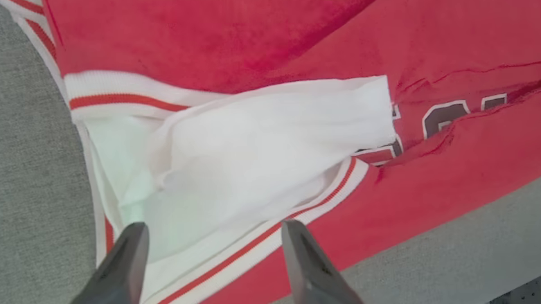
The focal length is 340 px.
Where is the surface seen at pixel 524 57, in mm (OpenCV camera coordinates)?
(173, -65, 259)

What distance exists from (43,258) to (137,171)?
73mm

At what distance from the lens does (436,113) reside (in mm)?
237

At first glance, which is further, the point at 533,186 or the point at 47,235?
the point at 533,186

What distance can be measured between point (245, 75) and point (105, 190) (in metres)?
0.091

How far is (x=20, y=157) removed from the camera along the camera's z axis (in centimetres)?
14.7

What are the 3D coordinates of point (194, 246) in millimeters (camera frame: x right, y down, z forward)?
(-39, 50, 172)

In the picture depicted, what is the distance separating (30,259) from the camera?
0.151m

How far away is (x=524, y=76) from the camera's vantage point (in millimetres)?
264

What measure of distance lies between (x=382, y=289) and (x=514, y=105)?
0.159 m

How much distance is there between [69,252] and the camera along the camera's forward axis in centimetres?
15.8

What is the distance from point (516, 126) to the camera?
0.260 meters

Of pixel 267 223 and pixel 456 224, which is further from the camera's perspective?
pixel 456 224

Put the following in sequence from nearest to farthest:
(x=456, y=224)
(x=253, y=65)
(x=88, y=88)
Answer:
(x=88, y=88), (x=253, y=65), (x=456, y=224)

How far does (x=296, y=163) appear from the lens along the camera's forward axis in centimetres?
17.1

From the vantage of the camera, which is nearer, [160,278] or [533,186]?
[160,278]

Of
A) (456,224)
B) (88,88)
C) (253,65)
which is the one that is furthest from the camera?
(456,224)

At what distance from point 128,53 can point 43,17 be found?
0.149 ft

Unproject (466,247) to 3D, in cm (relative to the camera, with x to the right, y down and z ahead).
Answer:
(14.8, 7.3, 27.6)

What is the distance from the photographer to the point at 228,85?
17.5cm

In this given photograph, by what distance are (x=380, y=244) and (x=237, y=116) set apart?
13.3 cm

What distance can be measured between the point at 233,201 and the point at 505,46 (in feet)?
0.715

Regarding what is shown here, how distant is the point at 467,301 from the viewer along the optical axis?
28.1 cm
